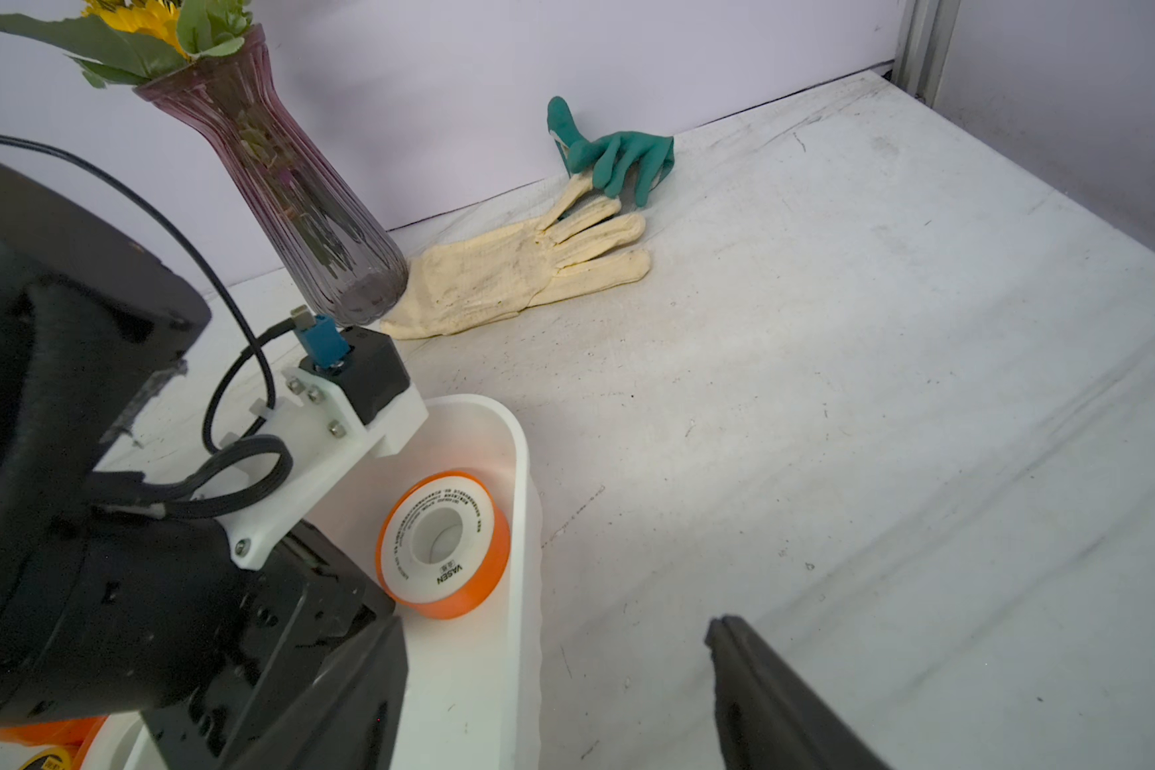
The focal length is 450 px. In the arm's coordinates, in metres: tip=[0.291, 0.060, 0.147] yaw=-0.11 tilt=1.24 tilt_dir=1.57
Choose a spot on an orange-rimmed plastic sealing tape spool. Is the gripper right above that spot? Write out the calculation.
Orange-rimmed plastic sealing tape spool: pixel (445, 532)
Where the gripper would land: (645, 742)
Offset right in the picture ≈ -0.099 m
Offset up in the picture ≈ 0.091 m
Picture right, in the arm's axes = (cos(yaw), sin(yaw)) = (cos(-0.11), sin(-0.11)) = (0.994, -0.110)
Picture up, in the arm's axes = (-sin(yaw), cos(yaw)) = (0.110, 0.994)
Move = offset right × picture right + offset up × picture up = -0.099 × (0.994, -0.110) + 0.091 × (0.110, 0.994) = (-0.088, 0.101) m
Target = tip + move = (0.291, 0.060) + (-0.088, 0.101) = (0.203, 0.161) m
Length of the move = √((-0.088)² + 0.101²) = 0.134 m
Lined up (within 0.02 m)? 0.134 ≥ 0.02, so no
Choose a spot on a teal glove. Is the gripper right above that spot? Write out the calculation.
Teal glove: pixel (617, 150)
Where the gripper would land: (645, 742)
Offset right in the picture ≈ 0.037 m, after correcting for the viewing angle (in raw pixels, the point is left of the landing spot)
Offset up in the picture ≈ 0.390 m
Picture right, in the arm's axes = (cos(yaw), sin(yaw)) = (cos(-0.11), sin(-0.11)) = (0.994, -0.110)
Picture up, in the arm's axes = (-sin(yaw), cos(yaw)) = (0.110, 0.994)
Move = offset right × picture right + offset up × picture up = 0.037 × (0.994, -0.110) + 0.390 × (0.110, 0.994) = (0.080, 0.384) m
Target = tip + move = (0.291, 0.060) + (0.080, 0.384) = (0.371, 0.444) m
Length of the move = √(0.080² + 0.384²) = 0.392 m
Lined up (within 0.02 m)? 0.392 ≥ 0.02, so no
